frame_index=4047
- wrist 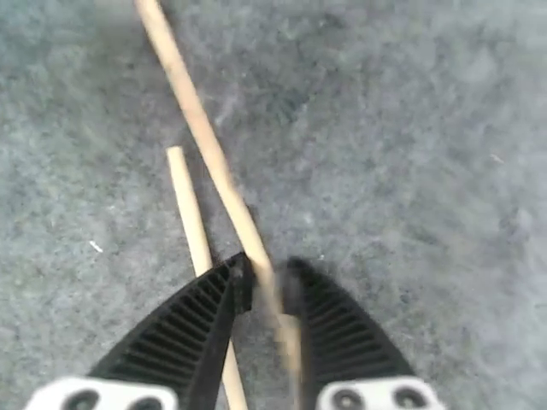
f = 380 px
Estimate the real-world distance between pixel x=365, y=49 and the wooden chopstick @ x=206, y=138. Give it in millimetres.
~50 millimeters
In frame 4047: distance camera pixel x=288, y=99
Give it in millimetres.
~108 millimeters
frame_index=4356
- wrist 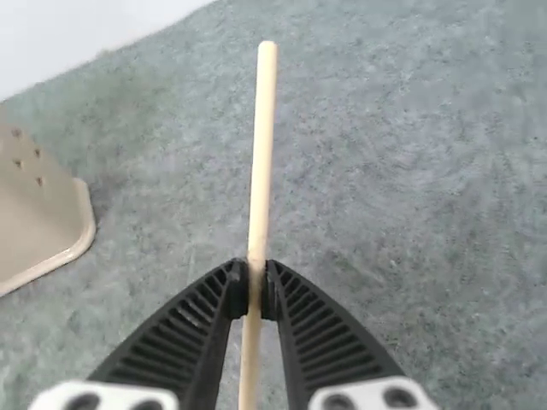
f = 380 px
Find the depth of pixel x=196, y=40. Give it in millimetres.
~361 millimeters
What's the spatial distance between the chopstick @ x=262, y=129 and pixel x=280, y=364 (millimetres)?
~113 millimeters
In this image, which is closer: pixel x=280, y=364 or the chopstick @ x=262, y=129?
the chopstick @ x=262, y=129
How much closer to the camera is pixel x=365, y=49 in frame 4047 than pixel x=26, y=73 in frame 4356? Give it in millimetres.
272 millimeters
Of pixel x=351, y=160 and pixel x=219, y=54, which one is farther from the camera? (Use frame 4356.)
pixel x=219, y=54
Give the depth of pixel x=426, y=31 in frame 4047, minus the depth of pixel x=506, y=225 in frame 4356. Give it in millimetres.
-88 millimeters
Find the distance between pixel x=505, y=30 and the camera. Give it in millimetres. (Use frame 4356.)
~269 millimeters
